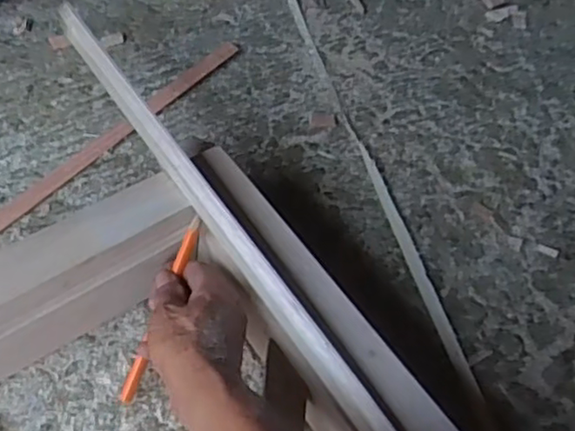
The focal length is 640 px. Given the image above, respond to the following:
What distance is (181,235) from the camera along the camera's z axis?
0.517m

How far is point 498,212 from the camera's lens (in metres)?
0.700

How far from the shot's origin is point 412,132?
2.445 feet

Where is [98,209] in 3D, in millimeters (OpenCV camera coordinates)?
(-149, -4, 494)

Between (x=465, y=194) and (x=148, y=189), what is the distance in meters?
0.359

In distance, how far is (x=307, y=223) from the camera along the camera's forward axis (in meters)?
0.664

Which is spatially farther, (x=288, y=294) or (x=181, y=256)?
(x=181, y=256)

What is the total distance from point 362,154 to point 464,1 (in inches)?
12.29

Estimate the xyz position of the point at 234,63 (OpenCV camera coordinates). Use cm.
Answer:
(-6.5, -18.0, 76.4)

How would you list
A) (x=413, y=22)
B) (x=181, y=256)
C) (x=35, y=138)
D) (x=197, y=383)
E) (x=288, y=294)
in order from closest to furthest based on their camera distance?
1. (x=197, y=383)
2. (x=288, y=294)
3. (x=181, y=256)
4. (x=35, y=138)
5. (x=413, y=22)

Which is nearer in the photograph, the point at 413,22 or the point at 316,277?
the point at 316,277

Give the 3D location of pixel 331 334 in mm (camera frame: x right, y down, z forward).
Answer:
(30, 85, 463)

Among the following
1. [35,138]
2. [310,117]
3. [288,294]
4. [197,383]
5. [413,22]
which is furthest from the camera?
[413,22]

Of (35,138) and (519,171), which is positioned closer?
(35,138)

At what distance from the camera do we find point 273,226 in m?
0.506

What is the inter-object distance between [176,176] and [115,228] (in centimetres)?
6.3

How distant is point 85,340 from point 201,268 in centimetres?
14.0

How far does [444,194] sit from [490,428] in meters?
0.248

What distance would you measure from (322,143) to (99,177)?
0.244 meters

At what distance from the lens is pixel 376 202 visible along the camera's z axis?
677 mm

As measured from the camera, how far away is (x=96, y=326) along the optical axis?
1.823ft

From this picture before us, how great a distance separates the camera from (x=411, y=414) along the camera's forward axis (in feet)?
1.464

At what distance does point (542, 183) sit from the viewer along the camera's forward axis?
0.736 metres
